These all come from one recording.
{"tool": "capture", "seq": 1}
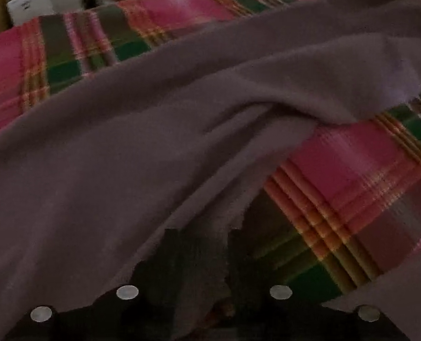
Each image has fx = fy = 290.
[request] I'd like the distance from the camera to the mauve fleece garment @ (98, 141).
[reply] The mauve fleece garment @ (98, 141) sits about 18.9 centimeters away.
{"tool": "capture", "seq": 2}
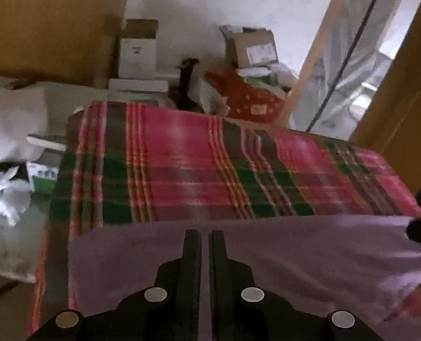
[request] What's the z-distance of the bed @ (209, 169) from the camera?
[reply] Roughly 45.7 centimeters from the viewpoint.
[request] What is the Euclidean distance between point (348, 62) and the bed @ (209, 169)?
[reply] Somewhere around 176.4 centimeters.
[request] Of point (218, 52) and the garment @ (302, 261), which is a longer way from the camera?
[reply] Point (218, 52) is more distant.
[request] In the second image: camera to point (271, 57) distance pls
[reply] Around 122.6 centimeters.
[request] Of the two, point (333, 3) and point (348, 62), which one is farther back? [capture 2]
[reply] Point (348, 62), it's more distant.
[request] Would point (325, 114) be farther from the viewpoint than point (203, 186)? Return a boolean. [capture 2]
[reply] true
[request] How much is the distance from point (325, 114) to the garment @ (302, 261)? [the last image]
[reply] My estimate is 190.3 centimeters.
